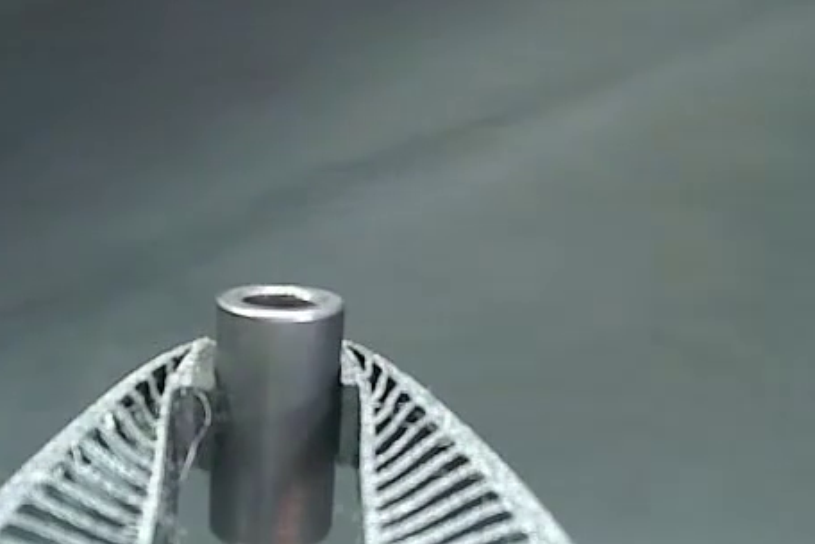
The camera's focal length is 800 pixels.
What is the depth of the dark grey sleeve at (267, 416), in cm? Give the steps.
Physical size ≈ 1.9 cm
Endpoints: (215, 414), (338, 420)
Apparent size = √((338 - 215)² + (420 - 414)²) = 123 px
Depth = focal length · physical size / apparent size = 800 · 1.9 / 123 = 12.4 cm
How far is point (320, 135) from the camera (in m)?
0.318
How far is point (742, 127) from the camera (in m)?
0.339
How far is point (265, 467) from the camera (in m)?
0.120
